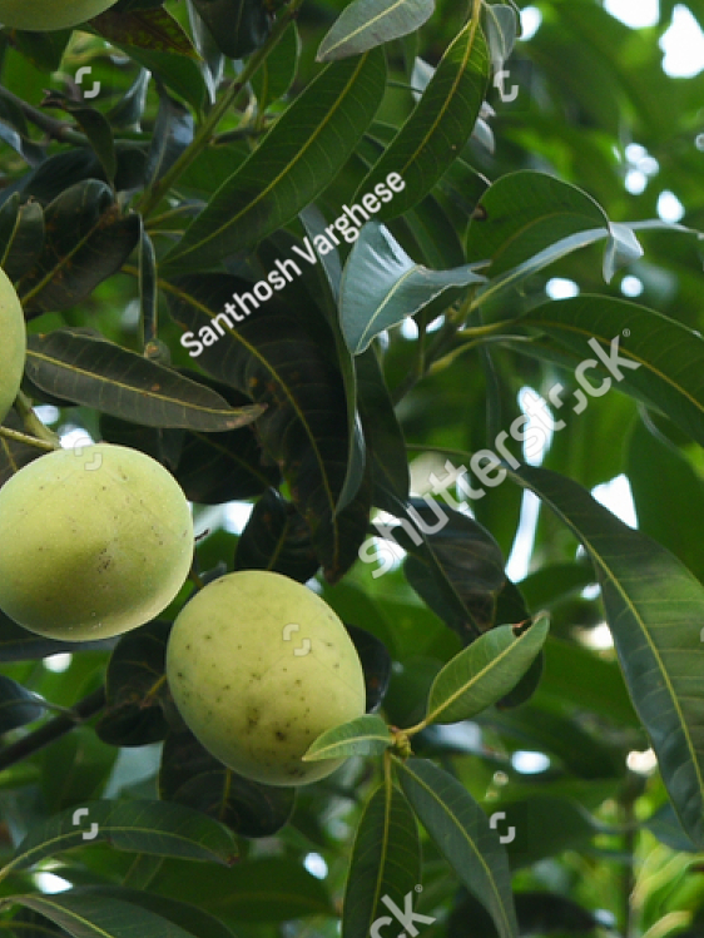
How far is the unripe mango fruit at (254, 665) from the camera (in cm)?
226.3
